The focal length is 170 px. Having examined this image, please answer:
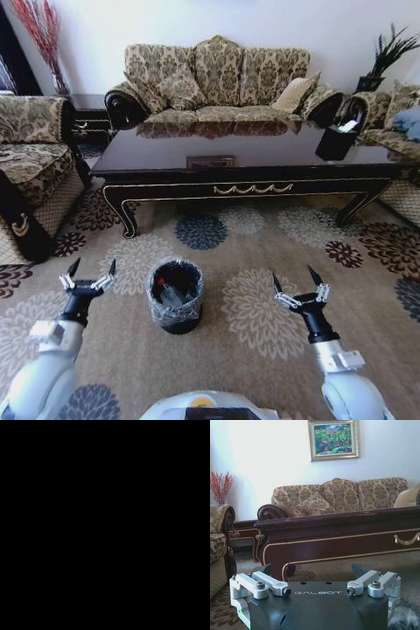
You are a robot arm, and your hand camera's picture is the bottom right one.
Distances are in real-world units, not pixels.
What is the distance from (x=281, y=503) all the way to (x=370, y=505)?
1338 mm

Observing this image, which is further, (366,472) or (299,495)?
(366,472)

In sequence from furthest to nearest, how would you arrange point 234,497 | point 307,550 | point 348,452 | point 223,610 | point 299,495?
point 348,452
point 234,497
point 299,495
point 223,610
point 307,550

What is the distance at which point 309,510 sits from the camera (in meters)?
2.294

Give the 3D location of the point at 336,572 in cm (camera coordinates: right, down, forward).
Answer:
(18.3, 40.9, 148.2)

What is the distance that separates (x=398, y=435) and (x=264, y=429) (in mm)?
2210

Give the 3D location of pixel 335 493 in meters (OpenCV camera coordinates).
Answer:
(0.299, -0.464, 2.597)

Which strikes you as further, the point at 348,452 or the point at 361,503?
the point at 348,452

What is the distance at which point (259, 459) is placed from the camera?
2726 millimetres

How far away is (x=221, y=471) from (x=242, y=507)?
65.0 cm

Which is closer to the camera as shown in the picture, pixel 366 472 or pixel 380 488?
pixel 380 488

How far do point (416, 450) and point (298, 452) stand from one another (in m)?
1.987

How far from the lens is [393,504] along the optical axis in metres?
2.600

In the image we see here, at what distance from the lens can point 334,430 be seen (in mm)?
2835

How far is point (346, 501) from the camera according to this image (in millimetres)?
2593

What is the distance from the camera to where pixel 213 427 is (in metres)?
2.610

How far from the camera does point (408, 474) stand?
3037mm

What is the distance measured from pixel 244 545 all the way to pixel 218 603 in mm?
1688

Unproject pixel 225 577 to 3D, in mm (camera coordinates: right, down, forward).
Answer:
(-694, 408, 1292)

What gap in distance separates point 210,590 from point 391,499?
2.519 metres

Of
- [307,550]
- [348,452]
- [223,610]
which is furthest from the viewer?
[348,452]

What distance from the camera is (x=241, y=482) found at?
2710 millimetres

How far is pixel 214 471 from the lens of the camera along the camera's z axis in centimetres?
264.6
